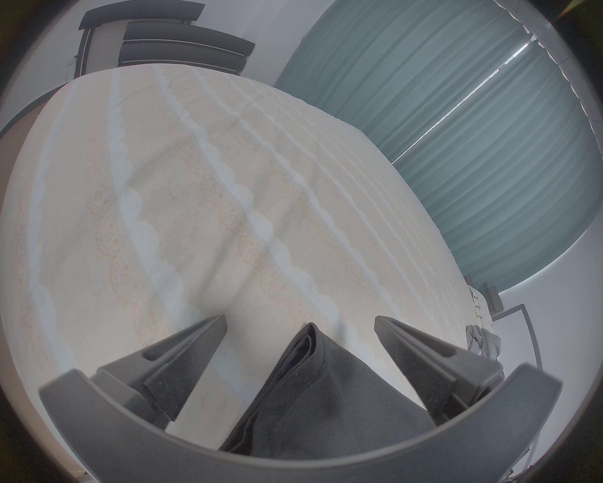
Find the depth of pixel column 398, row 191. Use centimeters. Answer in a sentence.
In camera coordinates, pixel column 398, row 191 has a depth of 53.9 cm.
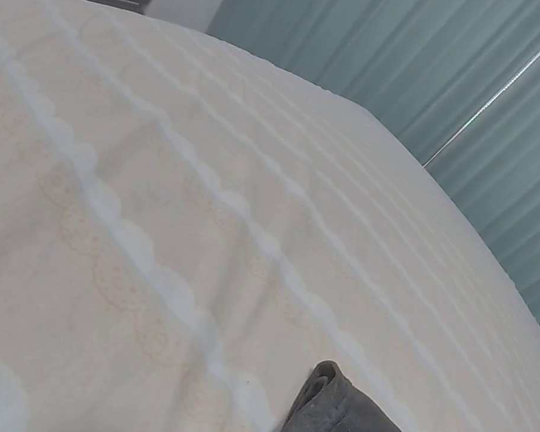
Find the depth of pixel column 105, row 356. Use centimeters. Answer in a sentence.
In camera coordinates, pixel column 105, row 356 has a depth of 8.9 cm.
